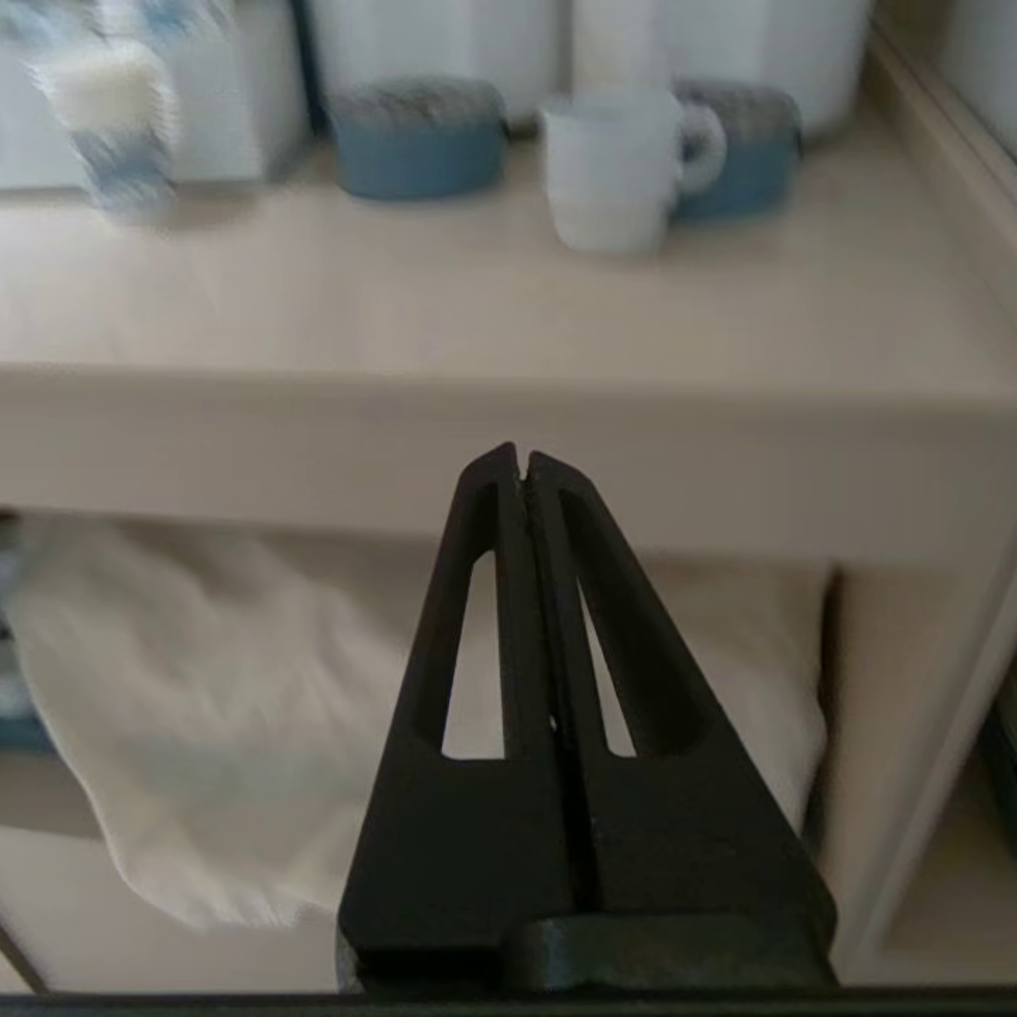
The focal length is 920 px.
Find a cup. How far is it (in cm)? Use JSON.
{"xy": [633, 143], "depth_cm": 48.2}
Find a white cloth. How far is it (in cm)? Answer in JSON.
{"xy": [212, 640], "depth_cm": 77.8}
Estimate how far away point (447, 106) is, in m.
0.625
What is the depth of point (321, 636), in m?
0.737
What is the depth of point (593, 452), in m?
0.443
